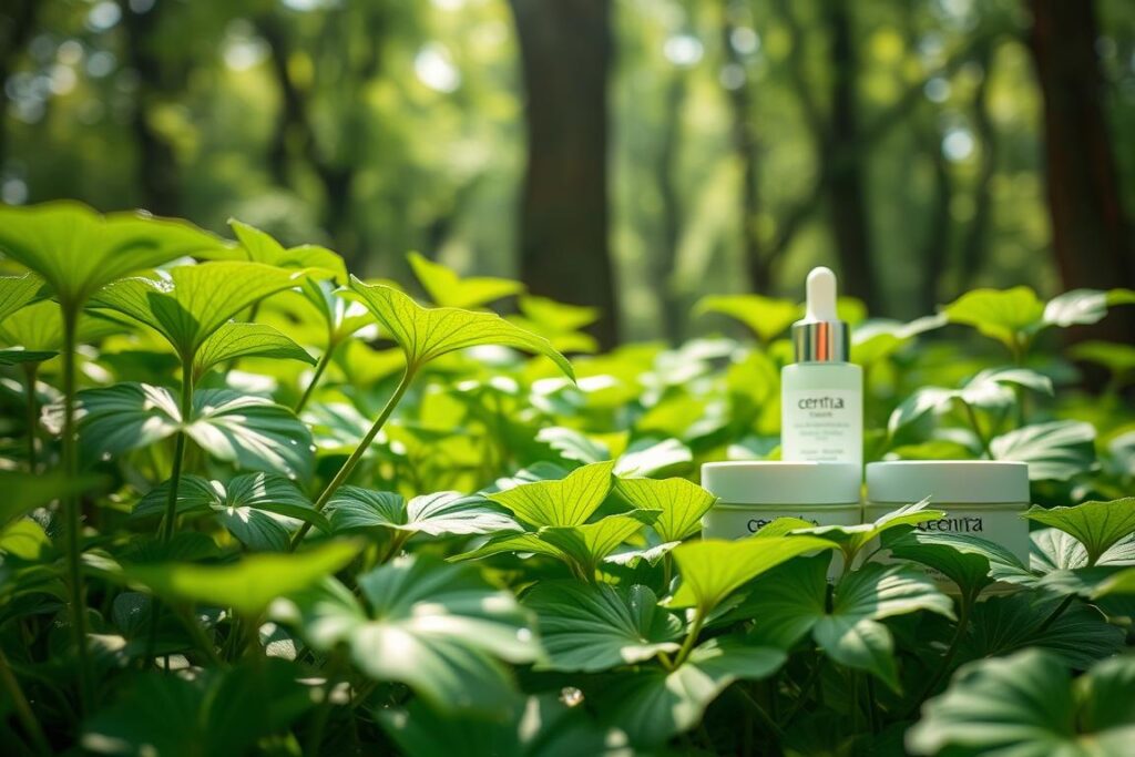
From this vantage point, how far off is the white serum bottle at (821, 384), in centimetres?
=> 57.7
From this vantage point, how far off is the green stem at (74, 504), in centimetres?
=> 43.2
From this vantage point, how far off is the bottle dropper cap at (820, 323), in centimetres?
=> 58.8
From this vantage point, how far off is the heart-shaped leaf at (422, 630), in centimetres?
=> 38.4
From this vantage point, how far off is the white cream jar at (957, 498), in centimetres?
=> 51.2
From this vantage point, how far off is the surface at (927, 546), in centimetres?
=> 46.7
